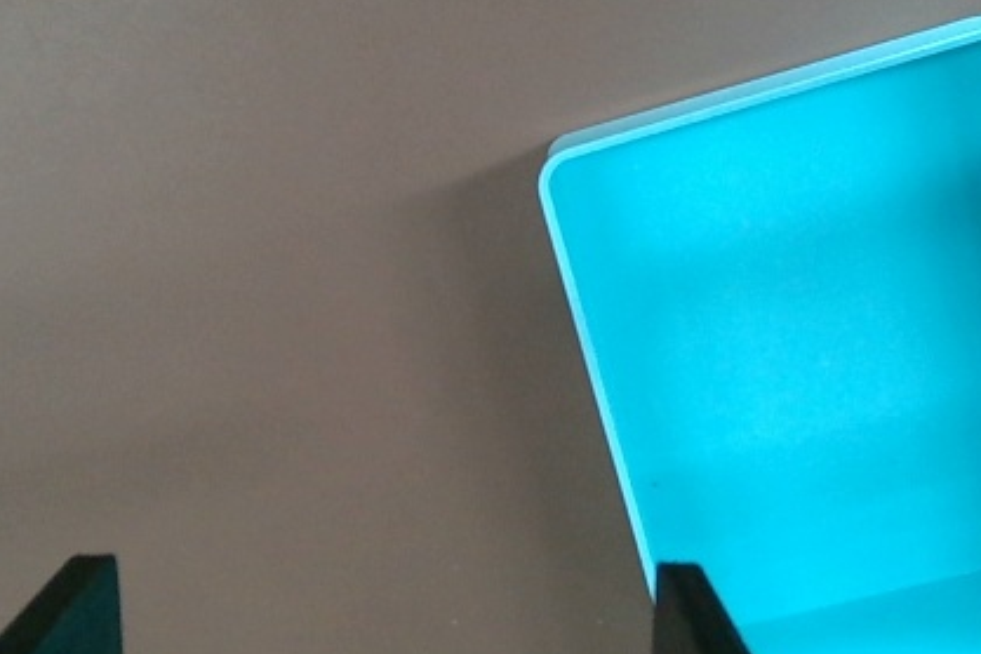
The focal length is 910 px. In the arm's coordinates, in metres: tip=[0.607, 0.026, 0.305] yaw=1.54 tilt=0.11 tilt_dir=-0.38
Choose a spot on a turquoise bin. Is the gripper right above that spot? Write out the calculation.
Turquoise bin: pixel (881, 281)
Spot straight below the gripper: (451, 234)
Gap right in the picture ≈ 0.219 m
Gap up in the picture ≈ -0.026 m
Picture right, in the arm's axes = (cos(yaw), sin(yaw)) = (cos(1.54), sin(1.54)) = (0.031, 1.000)
Picture up, in the arm's axes = (-sin(yaw), cos(yaw)) = (-1.000, 0.031)
Move = gap right × picture right + gap up × picture up = 0.219 × (0.031, 1.000) + (-0.026) × (-1.000, 0.031) = (0.033, 0.218) m
Goal = tip + move = (0.607, 0.026) + (0.033, 0.218) = (0.640, 0.244) m
Length of the move = √(0.033² + 0.218²) = 0.220 m
Lined up (within 0.02 m)? 0.220 ≥ 0.02, so no
